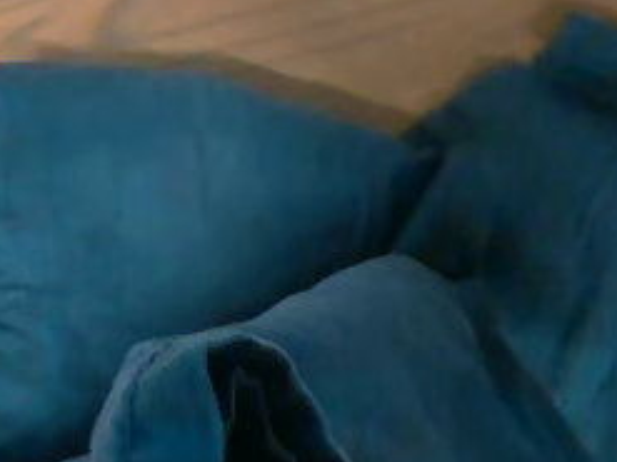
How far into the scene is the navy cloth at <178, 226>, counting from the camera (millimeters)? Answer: Around 459 millimeters
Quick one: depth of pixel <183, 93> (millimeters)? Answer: Around 478 millimeters
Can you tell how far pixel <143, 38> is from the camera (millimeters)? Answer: Around 504 millimeters
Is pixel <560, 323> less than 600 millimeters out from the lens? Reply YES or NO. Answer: YES
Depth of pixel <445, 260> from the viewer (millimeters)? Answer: Around 428 millimeters
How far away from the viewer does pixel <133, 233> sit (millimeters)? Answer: Around 459 millimeters
